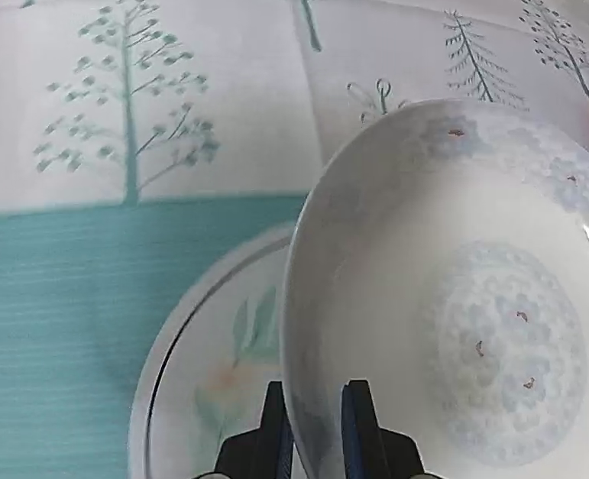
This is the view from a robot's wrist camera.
Under 80mm from the camera, the worktop near [23, 295]? Return JSON. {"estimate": false}
Pixel [3, 137] is further than pixel [399, 358] by how much? In mm, please. Return JSON. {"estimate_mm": 41}
Tell me if pixel [358, 286] is nearer to the camera than 300mm. Return JSON. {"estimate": true}
Tell me the distance from the viewpoint to pixel [311, 136]. In mm, please. Return JSON. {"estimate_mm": 222}
Determine the distance from the worktop near [23, 295] to pixel [527, 386]. In mm, please. Return JSON. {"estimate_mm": 199}
how far is pixel [73, 258] from pixel [146, 409] in real life
In mm, please. Return JSON. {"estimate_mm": 66}
How far is pixel [73, 258] from where the picture was taken? In mm, please. Return JSON. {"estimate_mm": 175}
How far does pixel [527, 386] lie from the point of view of this shot? In mm, please. Return JSON. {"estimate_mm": 155}
